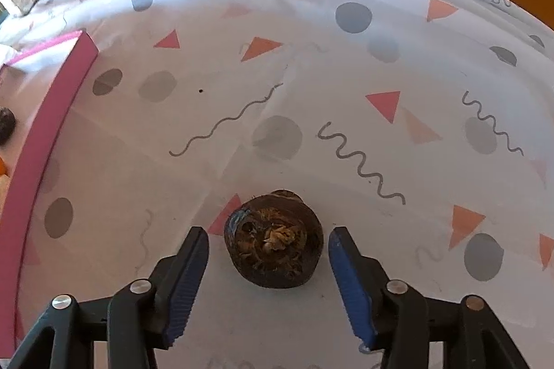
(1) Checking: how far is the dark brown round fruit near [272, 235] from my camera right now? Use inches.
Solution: 4.8 in
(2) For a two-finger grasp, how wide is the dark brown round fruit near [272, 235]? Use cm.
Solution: 4.5 cm
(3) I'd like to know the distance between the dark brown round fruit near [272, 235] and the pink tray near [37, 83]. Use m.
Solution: 0.309 m
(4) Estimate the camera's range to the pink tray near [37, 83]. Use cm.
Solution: 23.0 cm
